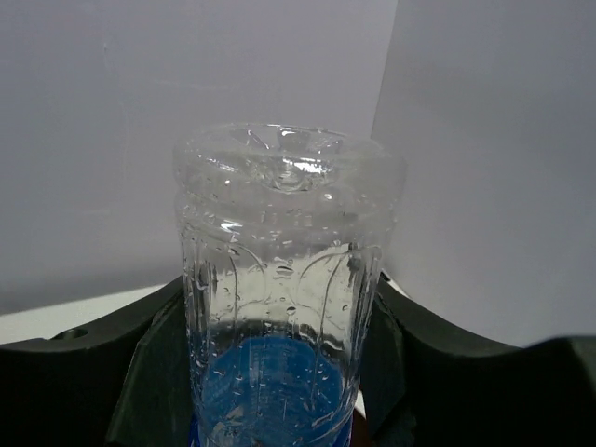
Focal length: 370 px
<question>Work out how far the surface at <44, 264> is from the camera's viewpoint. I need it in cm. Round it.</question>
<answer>55 centimeters</answer>
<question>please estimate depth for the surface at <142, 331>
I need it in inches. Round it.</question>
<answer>3 inches</answer>
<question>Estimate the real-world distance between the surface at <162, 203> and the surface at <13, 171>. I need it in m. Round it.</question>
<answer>0.19 meters</answer>
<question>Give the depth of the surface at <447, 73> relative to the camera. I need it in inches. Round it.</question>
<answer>20 inches</answer>
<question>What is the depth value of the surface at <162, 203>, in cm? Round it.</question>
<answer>58 centimeters</answer>
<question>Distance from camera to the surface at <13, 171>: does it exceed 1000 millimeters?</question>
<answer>no</answer>
